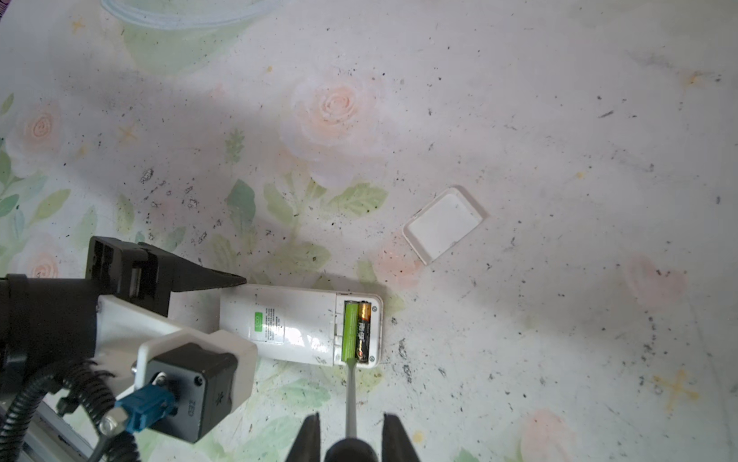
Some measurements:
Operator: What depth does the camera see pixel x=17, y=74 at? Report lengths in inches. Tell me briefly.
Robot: I'd estimate 15.3in.
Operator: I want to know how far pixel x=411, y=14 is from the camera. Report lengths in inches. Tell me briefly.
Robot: Around 12.0in.
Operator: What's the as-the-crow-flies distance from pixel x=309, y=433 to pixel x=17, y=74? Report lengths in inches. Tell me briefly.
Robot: 23.4in
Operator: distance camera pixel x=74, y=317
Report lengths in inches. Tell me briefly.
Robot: It's about 5.9in away.
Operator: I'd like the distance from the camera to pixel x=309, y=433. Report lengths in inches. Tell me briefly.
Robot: Pixel x=309, y=433 sits about 3.0in away.
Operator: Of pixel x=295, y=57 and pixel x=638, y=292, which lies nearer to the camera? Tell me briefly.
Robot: Pixel x=638, y=292.
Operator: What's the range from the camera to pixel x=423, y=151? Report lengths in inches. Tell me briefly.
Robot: It's about 10.6in away.
